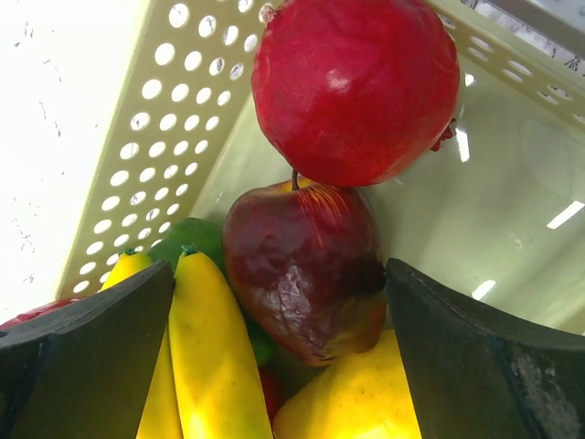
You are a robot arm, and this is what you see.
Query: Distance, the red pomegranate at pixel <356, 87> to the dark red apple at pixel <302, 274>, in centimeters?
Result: 6.6 centimeters.
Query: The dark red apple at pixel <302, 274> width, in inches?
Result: 2.4 inches.
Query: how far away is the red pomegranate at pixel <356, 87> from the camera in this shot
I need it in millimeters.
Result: 101 millimeters.
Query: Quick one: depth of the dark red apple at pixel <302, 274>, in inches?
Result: 5.1 inches.
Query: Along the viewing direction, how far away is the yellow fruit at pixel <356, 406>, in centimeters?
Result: 15.8 centimeters.
